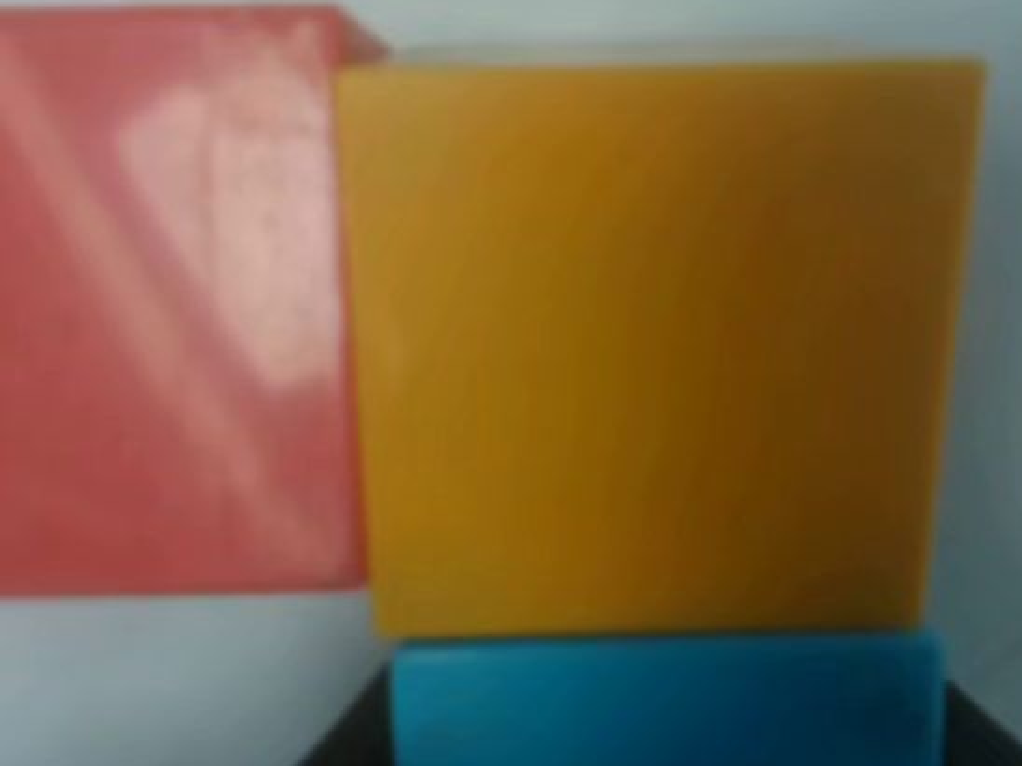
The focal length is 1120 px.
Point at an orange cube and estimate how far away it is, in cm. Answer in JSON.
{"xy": [653, 338], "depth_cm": 8.7}
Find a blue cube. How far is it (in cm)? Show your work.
Position in the image: (666, 737)
Opposite edges: (394, 744), (940, 744)
Span in the image = 940 - 394 = 546 px
Physical span ~ 4.5 cm
Distance from the camera = focal length * physical span / span in the image = 1120 * 4.5 / 546 = 9.2 cm
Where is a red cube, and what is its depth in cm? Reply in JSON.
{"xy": [170, 300], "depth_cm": 8.8}
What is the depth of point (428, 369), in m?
0.087
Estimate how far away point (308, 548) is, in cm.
9.2
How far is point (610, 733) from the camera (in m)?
0.093
